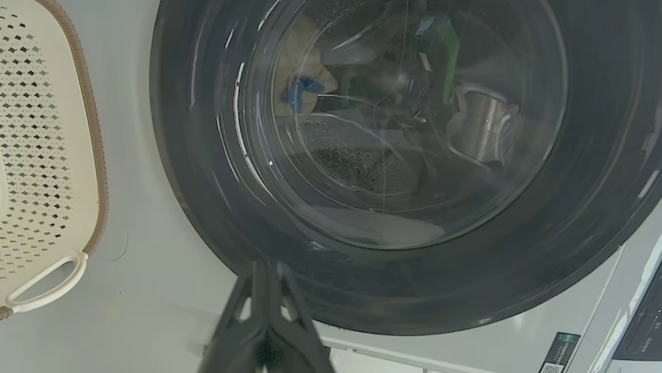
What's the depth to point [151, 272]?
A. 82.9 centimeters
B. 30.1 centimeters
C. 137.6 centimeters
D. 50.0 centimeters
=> D.
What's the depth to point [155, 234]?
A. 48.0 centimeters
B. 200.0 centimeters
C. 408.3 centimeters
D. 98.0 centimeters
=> A.
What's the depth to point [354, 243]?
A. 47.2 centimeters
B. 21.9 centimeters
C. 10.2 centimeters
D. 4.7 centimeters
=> A.
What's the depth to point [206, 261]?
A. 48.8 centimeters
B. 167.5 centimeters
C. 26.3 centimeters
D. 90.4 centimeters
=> A.
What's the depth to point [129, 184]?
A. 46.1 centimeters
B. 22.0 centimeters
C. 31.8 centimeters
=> A.
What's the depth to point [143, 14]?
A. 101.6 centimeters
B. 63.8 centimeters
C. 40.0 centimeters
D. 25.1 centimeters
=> C.
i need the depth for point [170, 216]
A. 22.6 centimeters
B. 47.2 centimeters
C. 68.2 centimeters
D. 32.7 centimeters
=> B.
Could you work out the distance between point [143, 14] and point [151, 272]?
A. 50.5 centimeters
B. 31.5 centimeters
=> B.
